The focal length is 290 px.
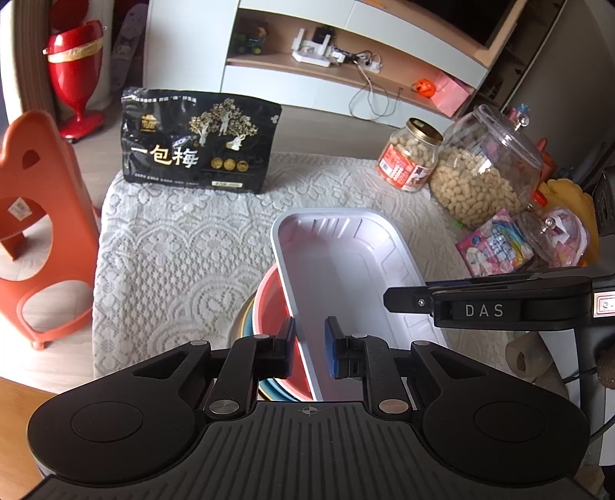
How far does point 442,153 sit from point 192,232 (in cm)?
55.6

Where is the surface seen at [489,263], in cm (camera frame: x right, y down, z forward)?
(36.4, 2.0, 49.7)

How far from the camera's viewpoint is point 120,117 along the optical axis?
1.12 metres

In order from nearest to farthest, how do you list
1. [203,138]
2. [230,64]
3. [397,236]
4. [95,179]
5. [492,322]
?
[492,322], [397,236], [203,138], [95,179], [230,64]

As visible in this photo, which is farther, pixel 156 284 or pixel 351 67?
pixel 351 67

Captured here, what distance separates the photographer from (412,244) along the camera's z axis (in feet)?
1.70

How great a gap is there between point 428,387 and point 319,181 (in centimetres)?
50.6

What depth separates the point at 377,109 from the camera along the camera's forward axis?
5.616 feet

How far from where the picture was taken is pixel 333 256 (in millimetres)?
243

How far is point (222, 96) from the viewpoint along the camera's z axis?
13.33 inches

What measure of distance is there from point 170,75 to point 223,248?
4.625 feet

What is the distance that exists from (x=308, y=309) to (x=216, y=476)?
6.75 inches

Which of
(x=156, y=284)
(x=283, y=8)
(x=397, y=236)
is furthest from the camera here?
(x=283, y=8)

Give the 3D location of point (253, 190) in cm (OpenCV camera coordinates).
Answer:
(-8.9, -10.3, 45.4)

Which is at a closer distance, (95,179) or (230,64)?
(95,179)

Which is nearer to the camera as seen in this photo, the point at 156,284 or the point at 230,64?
the point at 156,284

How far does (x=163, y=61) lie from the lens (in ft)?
3.70

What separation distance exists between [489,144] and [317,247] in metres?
0.54

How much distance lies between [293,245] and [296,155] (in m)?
0.39

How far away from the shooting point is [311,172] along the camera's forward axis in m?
0.55

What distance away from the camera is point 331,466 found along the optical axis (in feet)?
0.14

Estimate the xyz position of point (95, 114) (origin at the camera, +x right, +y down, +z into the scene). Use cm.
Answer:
(-106.3, -69.8, 101.3)

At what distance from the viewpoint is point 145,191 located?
1.296 ft
